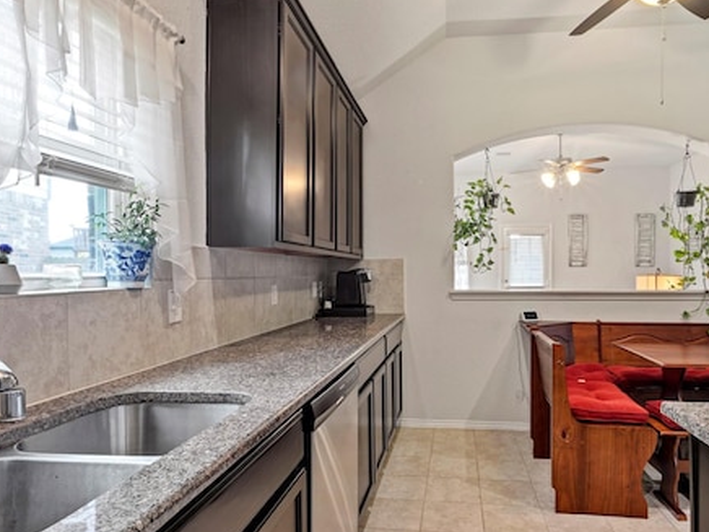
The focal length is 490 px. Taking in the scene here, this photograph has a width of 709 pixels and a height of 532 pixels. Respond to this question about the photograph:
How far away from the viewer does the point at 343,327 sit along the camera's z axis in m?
2.95

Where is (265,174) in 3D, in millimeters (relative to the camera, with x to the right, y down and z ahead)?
(-368, -384, 2102)

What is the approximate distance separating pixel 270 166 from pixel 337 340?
0.86 meters

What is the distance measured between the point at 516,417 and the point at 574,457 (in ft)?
4.29

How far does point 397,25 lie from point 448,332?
227cm

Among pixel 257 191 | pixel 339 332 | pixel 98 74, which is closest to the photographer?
pixel 98 74

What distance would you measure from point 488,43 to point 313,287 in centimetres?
234

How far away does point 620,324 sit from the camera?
3.47 m

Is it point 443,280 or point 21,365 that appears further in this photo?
point 443,280

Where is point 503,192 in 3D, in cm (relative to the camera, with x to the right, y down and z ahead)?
(243, -118, 772)

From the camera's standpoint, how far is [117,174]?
170 cm

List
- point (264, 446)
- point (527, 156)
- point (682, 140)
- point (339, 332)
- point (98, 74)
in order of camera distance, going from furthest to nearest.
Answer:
point (527, 156) > point (682, 140) > point (339, 332) > point (98, 74) > point (264, 446)

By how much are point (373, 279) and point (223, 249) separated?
1.82m

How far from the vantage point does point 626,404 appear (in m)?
2.49

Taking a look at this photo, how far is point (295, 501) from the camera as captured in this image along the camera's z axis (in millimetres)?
1322

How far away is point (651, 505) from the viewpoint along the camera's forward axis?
2.50m

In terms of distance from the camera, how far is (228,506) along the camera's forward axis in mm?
952

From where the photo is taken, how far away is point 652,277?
639 centimetres

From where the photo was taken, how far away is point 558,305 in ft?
12.1

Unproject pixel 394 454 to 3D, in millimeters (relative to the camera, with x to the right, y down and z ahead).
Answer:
(279, 1288, 3277)

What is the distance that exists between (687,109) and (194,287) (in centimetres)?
372

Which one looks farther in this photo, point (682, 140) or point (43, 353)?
point (682, 140)

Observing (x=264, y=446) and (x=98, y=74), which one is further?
(x=98, y=74)
